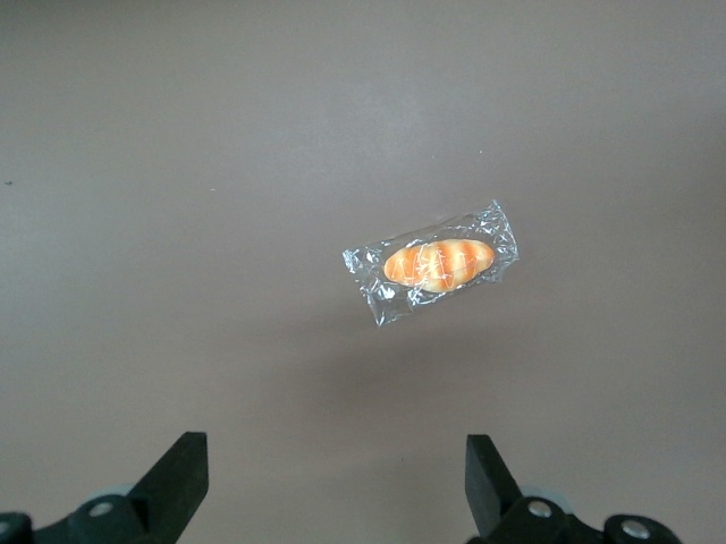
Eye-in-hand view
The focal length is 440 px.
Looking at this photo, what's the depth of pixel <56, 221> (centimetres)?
55.2 centimetres
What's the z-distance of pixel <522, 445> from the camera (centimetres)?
57.4 centimetres
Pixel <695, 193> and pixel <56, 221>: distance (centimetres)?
79.1 centimetres
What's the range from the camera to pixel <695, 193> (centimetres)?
52.7 centimetres
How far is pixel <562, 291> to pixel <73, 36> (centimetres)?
66.6 centimetres
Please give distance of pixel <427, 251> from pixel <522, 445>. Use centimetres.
29.0 centimetres
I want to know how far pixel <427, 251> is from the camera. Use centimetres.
52.4 centimetres
